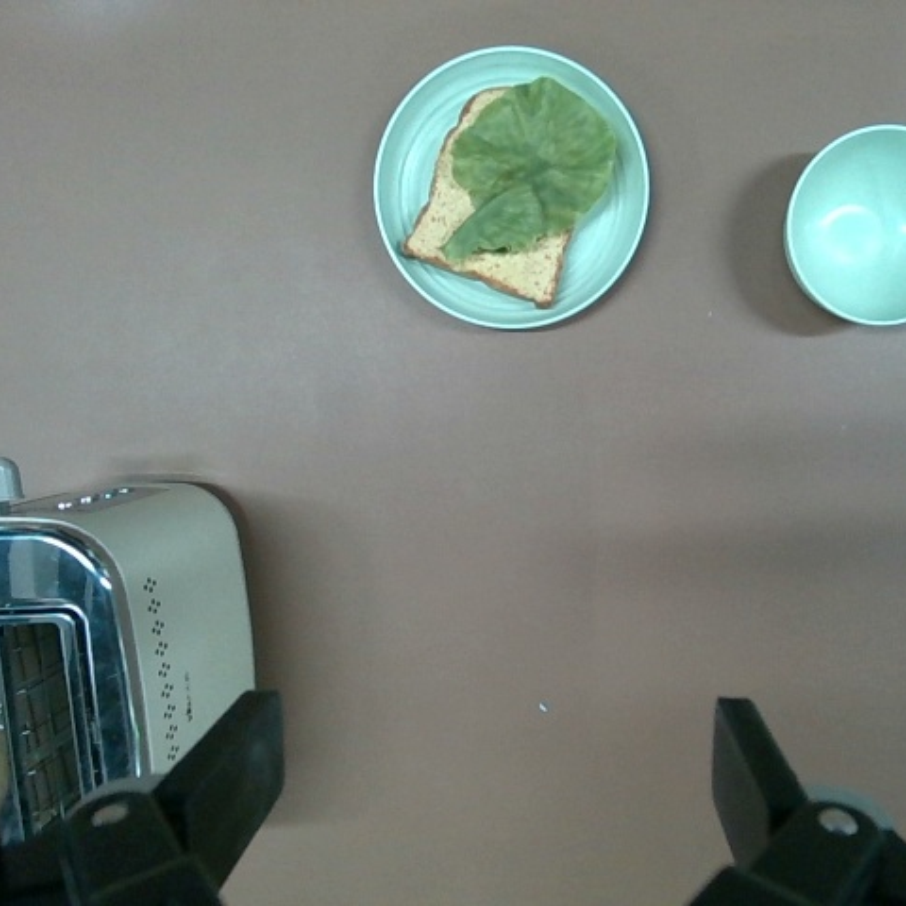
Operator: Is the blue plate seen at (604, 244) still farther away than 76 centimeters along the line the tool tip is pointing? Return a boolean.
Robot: False
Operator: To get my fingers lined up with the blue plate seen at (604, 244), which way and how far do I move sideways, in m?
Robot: 0.053 meters to the right
